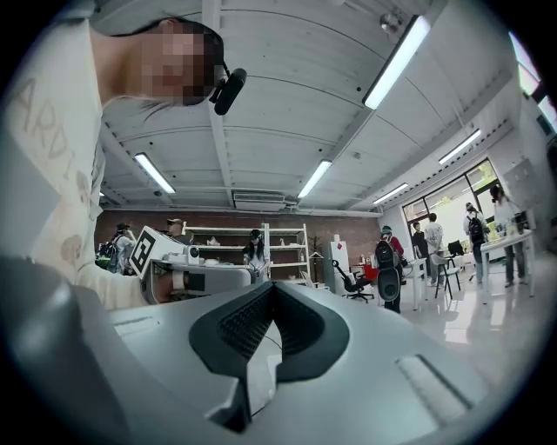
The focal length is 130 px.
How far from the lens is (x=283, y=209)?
12.979 ft

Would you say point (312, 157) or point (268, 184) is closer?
point (312, 157)

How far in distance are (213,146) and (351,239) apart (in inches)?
192.50

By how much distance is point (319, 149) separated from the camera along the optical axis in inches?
84.39

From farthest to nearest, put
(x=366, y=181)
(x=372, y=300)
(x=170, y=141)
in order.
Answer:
(x=366, y=181)
(x=372, y=300)
(x=170, y=141)

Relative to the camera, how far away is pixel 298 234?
384.1cm

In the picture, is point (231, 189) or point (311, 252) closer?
point (231, 189)

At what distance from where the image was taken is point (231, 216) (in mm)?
3774

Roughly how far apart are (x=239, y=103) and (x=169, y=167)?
79.27 inches

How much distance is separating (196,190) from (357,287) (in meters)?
4.619

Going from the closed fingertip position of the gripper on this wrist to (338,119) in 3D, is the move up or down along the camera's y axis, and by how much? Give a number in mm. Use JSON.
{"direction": "up", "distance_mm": 1505}

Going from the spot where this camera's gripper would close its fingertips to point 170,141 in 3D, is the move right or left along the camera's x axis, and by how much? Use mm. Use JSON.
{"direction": "left", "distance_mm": 1759}

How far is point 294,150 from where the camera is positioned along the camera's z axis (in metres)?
2.190

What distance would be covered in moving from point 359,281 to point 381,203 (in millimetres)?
3620

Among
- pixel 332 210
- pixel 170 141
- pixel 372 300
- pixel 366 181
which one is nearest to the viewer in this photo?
pixel 170 141

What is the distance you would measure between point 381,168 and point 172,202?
5882mm

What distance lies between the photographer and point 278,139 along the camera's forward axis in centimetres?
194.0

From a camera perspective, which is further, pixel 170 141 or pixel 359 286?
pixel 359 286

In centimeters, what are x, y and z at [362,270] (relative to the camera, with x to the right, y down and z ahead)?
(258.0, 158.0, 340.8)

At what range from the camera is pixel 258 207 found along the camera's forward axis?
360.9cm

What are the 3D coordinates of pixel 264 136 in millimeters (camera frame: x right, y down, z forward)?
(-198, -1291, 1858)

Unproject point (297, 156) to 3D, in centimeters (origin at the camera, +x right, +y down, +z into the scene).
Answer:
(38.3, -116.0, 232.8)

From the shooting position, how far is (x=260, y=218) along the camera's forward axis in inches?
155.08

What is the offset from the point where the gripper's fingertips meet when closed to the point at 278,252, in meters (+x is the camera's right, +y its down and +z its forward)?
(0.042, 0.922, 3.583)

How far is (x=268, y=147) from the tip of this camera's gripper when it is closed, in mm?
2354

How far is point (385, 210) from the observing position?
14.784 feet

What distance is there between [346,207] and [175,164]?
201.23 inches
